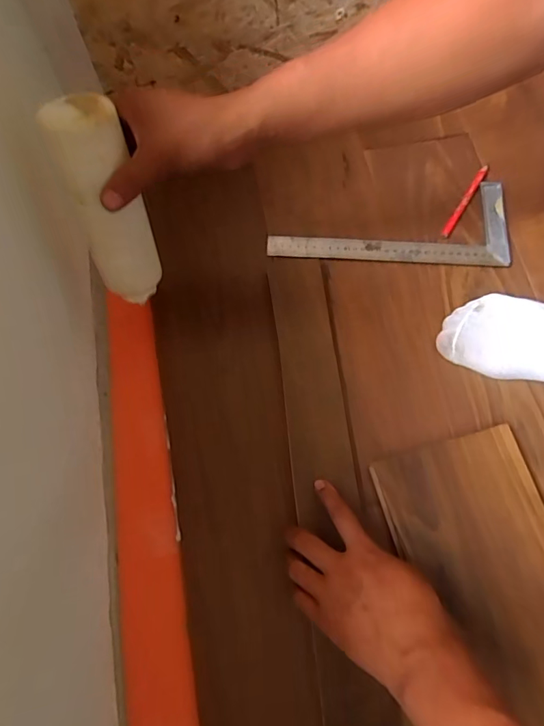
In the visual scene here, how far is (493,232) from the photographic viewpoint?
1.877 feet

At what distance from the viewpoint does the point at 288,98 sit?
356mm

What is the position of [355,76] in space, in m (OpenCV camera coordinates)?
(0.064, -0.219, 0.349)

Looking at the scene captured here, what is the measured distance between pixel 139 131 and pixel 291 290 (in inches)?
9.73

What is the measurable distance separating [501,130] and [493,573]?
56.0 centimetres

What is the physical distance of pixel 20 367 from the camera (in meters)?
0.74

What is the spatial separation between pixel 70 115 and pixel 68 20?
23.1cm

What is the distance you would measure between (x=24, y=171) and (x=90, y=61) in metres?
0.17

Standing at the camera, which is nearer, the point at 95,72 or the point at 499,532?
the point at 499,532

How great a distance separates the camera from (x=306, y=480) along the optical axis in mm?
462

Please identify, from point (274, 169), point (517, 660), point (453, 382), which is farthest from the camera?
point (274, 169)

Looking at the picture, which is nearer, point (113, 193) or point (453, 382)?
point (113, 193)

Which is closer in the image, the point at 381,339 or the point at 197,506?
the point at 197,506

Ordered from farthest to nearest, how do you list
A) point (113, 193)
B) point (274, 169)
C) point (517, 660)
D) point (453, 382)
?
point (274, 169) → point (453, 382) → point (517, 660) → point (113, 193)

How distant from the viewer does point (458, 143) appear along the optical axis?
61.3cm

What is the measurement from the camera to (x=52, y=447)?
735 mm

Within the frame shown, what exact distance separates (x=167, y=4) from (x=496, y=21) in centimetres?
36.4

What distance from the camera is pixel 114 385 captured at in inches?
20.97

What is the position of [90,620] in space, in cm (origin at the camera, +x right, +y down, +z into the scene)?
(-25.2, 35.7, 63.2)

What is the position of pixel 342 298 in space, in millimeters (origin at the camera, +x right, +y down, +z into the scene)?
(86, -78, 552)

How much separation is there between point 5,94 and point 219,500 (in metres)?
0.53

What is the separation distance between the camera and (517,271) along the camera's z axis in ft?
1.86

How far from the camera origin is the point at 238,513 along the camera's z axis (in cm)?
47.7
